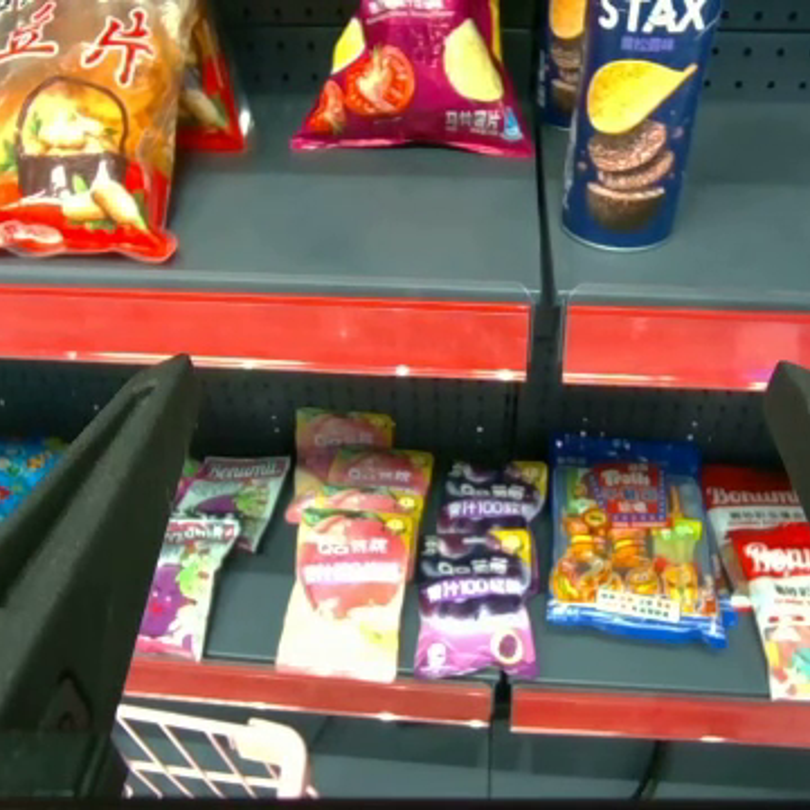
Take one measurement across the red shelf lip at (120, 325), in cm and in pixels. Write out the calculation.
Physical size ~ 4.1 cm
Endpoints: (119, 362), (122, 288)
Size in the image = sqrt((122 - 119)**2 + (362 - 288)**2) = 74 px
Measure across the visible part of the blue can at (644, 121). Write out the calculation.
Physical size ~ 5.9 cm
Endpoints: (577, 112), (690, 128)
Size in the image = sqrt((690 - 577)**2 + (128 - 112)**2) = 114 px
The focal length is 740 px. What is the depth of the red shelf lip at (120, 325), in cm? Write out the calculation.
Depth = focal length * physical size / size in the image = 740 * 4.1 / 74 = 41.0 cm
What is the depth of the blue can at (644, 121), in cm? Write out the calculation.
Depth = focal length * physical size / size in the image = 740 * 5.9 / 114 = 38.3 cm
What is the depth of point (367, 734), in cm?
77.8
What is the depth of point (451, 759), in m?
0.780
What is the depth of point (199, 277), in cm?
39.9
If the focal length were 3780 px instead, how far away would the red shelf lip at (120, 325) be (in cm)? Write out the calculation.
Depth = focal length * physical size / size in the image = 3780 * 4.1 / 74 = 209.4 cm
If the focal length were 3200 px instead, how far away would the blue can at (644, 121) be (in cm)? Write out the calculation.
Depth = focal length * physical size / size in the image = 3200 * 5.9 / 114 = 165.6 cm
